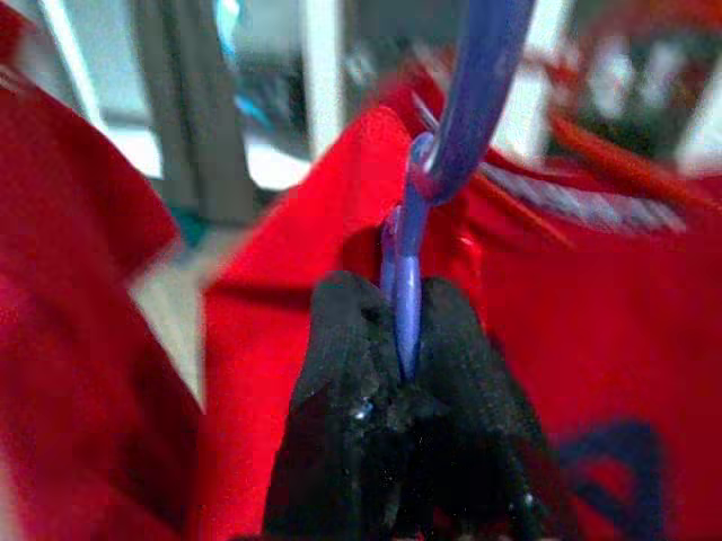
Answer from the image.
1. Estimate how far from the lens point (481, 360) is.
0.066 m
2. In the actual world, point (566, 240) is how far from point (481, 360)?
0.180 m
3. From where the camera stands, is point (501, 435) or point (521, 183) closer?
Point (501, 435)
4. how far is it point (521, 183) to point (517, 45)
0.179 m
5. Measure how much further back point (566, 240) is relative to point (473, 375).
0.160 m
6. Give the depth of point (354, 387) relative to the camera.
0.060 m
